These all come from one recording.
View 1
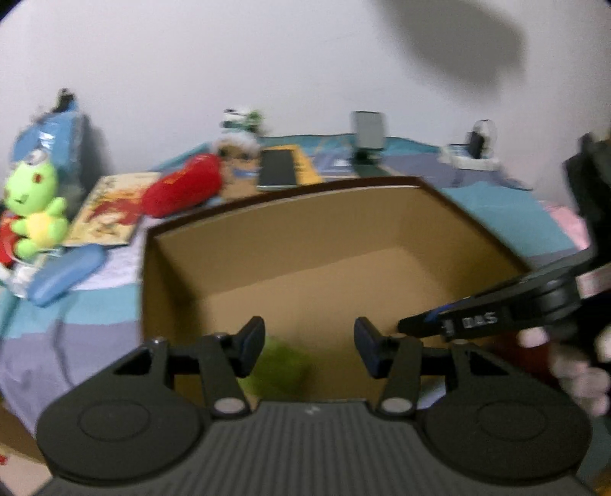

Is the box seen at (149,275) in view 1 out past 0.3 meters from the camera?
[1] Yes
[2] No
2
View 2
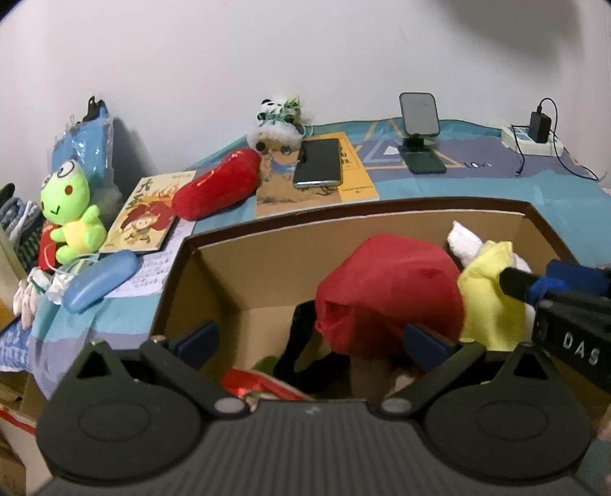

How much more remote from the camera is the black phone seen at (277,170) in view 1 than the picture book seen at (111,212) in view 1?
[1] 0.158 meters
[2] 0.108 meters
2
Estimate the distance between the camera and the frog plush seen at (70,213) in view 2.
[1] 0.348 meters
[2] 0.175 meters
1
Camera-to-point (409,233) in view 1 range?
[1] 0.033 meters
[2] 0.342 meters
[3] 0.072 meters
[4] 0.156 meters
2
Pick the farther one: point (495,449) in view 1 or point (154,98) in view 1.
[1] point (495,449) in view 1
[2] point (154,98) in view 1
2
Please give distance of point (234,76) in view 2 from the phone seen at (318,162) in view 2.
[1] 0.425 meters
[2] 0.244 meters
2
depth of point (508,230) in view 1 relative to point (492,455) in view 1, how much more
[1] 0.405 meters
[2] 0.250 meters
1
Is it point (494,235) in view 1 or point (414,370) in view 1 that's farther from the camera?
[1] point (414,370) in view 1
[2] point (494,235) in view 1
2
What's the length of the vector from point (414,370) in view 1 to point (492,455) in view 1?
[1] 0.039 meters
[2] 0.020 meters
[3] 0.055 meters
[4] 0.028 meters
1
